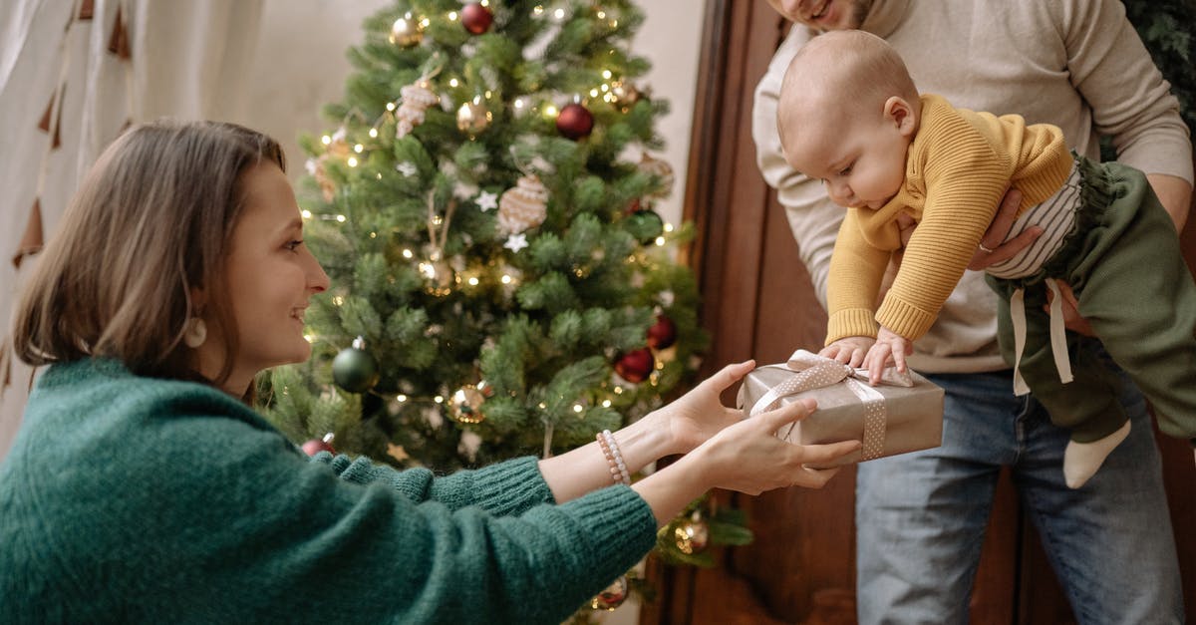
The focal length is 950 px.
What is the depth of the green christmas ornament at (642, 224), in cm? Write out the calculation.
Edges: (625, 225), (663, 225)
True size ≈ 8.4 cm
Apparent size = 663 - 625 = 38 px
Depth = focal length * true size / apparent size = 950 * 8.4 / 38 = 210.0 cm
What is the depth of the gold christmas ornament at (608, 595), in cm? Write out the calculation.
Edges: (590, 607), (628, 579)
True size ≈ 9.7 cm
Apparent size = sqrt((628 - 590)^2 + (607 - 579)^2) = 47 px
Depth = focal length * true size / apparent size = 950 * 9.7 / 47 = 196.1 cm
